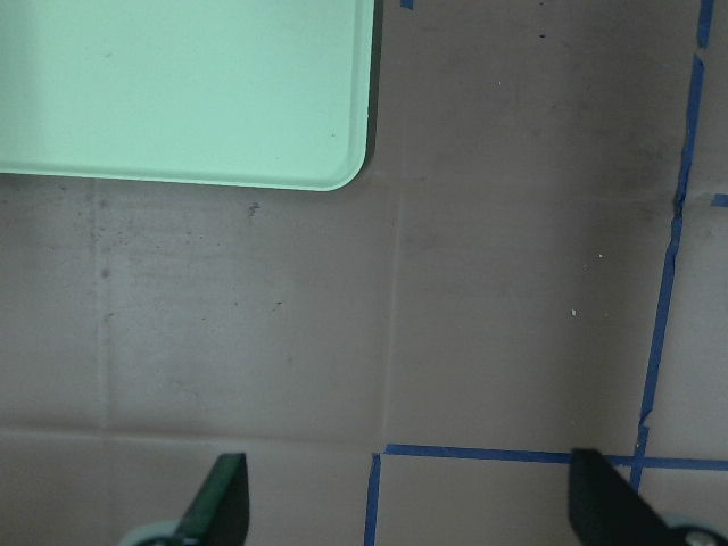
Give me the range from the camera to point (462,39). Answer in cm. 42.0 cm
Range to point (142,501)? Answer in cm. 48.6 cm
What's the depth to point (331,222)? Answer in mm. 444 mm
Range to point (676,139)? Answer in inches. 17.0 in
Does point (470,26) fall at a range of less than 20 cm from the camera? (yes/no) No
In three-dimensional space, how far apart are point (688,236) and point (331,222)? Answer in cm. 30.1 cm
